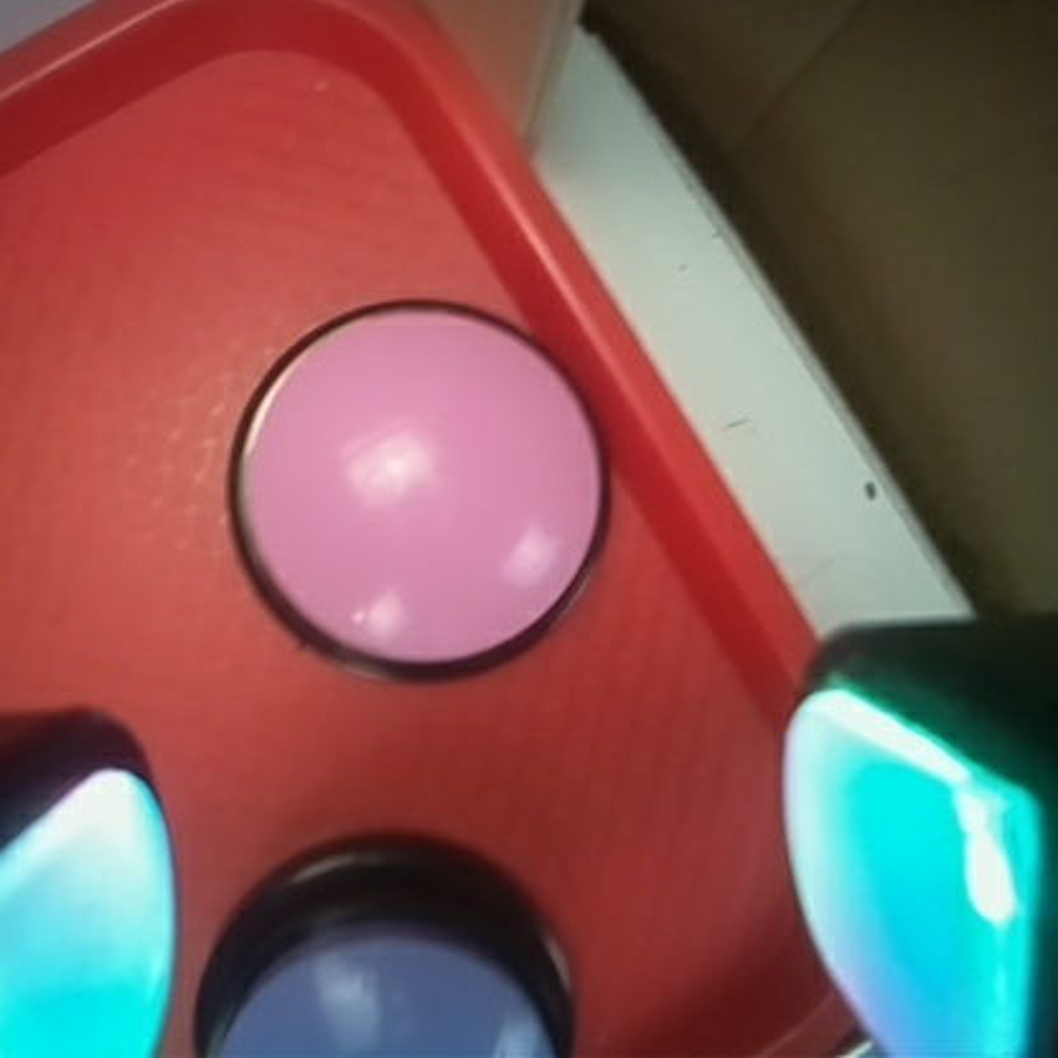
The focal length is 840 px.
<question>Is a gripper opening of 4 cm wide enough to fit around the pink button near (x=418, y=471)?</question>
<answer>No</answer>
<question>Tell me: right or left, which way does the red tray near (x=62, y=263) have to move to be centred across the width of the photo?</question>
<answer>Right</answer>
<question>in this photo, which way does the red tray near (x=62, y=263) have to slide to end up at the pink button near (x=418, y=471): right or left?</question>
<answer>Right</answer>
